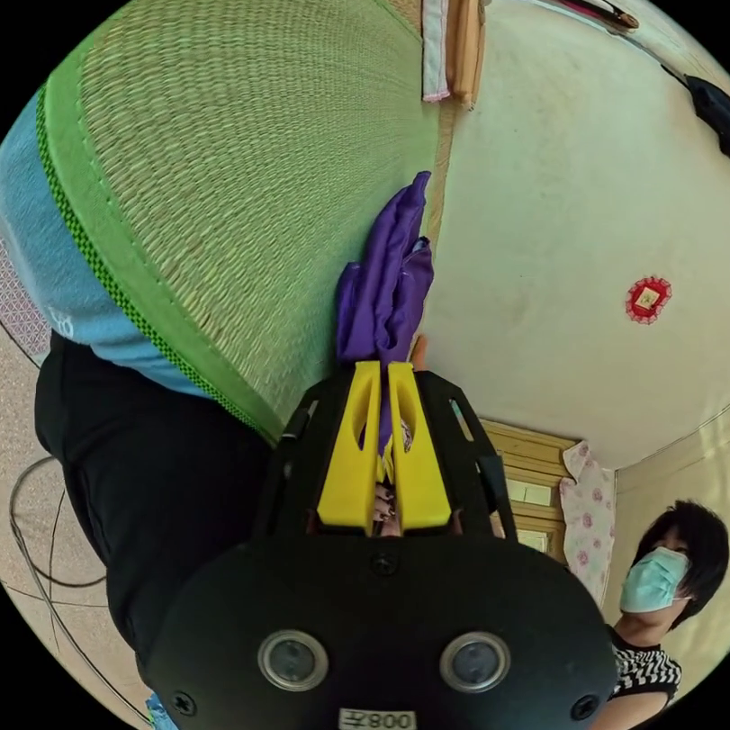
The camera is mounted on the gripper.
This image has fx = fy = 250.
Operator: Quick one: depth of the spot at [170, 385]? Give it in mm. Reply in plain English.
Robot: From the lens, the spot at [170, 385] is about 168 mm away.
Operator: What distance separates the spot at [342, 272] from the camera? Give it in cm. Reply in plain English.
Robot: The range from the camera to the spot at [342, 272] is 34 cm.
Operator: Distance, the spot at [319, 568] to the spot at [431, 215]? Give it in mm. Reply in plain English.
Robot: The actual distance between the spot at [319, 568] and the spot at [431, 215] is close to 1202 mm.
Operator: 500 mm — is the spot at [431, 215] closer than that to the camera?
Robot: No.
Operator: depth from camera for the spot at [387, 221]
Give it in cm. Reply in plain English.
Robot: Looking through the camera, the spot at [387, 221] is about 39 cm away.
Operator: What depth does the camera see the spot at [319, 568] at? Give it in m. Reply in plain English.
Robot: In camera coordinates, the spot at [319, 568] has a depth of 0.05 m.
